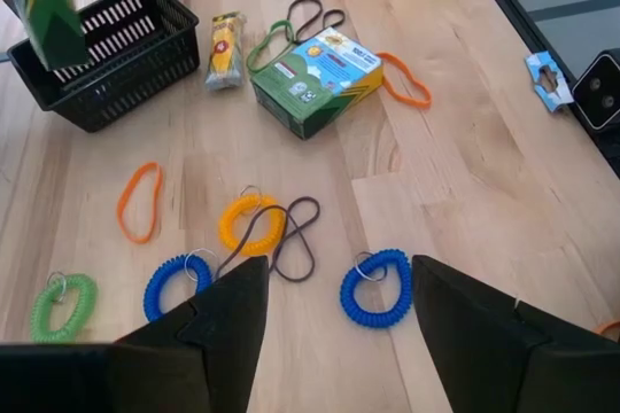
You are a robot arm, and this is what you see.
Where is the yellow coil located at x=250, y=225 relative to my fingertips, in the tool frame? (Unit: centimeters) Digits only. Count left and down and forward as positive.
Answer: [+5.5, +5.5, +17.0]
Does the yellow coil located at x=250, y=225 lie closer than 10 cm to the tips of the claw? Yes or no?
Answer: No.
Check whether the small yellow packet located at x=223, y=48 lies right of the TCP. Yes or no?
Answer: No.
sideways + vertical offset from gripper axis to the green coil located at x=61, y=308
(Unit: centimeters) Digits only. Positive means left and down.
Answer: [+19.6, +10.9]
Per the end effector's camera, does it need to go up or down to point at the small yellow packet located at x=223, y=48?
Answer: up
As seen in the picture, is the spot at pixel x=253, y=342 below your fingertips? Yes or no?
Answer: Yes.
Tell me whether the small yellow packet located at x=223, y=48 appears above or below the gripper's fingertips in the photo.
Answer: Above.
